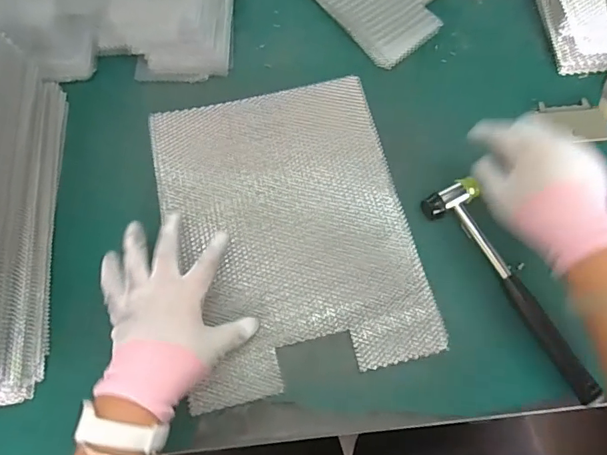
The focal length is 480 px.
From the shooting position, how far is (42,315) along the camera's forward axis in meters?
0.484

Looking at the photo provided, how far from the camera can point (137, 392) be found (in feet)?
1.259

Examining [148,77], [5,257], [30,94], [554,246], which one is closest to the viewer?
[554,246]

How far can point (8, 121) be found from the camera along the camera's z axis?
1.562 feet

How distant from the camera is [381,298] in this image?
1.568 ft

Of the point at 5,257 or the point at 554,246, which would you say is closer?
the point at 554,246

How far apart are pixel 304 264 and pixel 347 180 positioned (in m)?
0.108

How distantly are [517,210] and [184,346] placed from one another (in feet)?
1.008

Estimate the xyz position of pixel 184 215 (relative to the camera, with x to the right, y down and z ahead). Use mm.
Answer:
(-125, -13, 508)

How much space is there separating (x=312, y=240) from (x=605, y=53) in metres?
0.388

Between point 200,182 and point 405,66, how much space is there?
0.283 metres

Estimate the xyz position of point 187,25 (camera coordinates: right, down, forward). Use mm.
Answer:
(-124, -217, 512)

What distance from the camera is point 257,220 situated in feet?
1.684

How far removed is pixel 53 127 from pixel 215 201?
0.215m

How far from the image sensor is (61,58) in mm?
550

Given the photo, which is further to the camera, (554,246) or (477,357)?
(477,357)

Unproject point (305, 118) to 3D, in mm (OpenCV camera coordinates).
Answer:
(2, -128, 555)

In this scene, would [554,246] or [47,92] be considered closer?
[554,246]

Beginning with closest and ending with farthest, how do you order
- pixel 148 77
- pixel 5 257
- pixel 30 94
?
pixel 5 257
pixel 30 94
pixel 148 77

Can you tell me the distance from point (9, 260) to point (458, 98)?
0.512 metres

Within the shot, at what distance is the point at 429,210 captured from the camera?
497 mm

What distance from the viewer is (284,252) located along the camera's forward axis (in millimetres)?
502

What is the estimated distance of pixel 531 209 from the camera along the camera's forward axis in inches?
15.31
